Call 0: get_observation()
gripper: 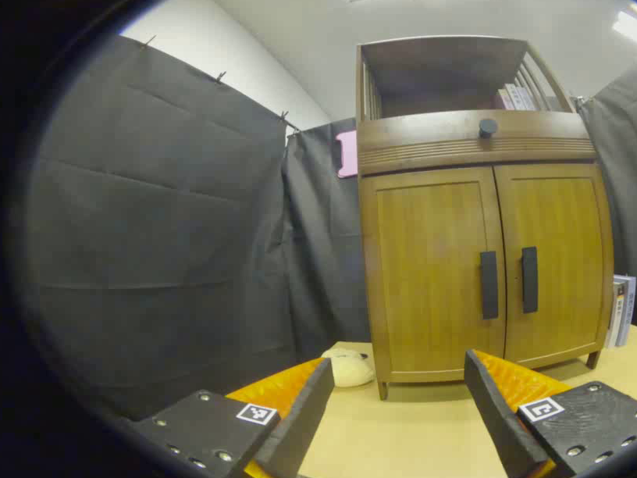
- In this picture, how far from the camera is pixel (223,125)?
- approx. 703 mm
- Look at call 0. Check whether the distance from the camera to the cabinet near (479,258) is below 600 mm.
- yes
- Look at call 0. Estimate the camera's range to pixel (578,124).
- approx. 229 mm
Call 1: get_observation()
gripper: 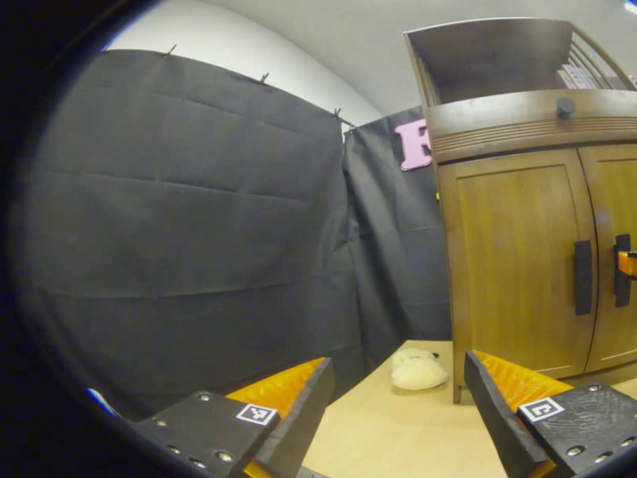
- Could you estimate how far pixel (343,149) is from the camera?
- approx. 924 mm
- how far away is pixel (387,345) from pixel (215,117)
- approx. 990 mm
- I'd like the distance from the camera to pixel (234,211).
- approx. 618 mm
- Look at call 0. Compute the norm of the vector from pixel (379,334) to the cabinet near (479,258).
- approx. 208 mm
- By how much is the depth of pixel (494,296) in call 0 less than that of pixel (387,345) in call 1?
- 502 mm
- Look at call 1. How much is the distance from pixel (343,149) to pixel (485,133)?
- approx. 727 mm
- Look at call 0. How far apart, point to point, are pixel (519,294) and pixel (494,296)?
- approx. 56 mm
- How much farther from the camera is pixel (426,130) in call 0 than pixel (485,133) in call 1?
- 87 mm
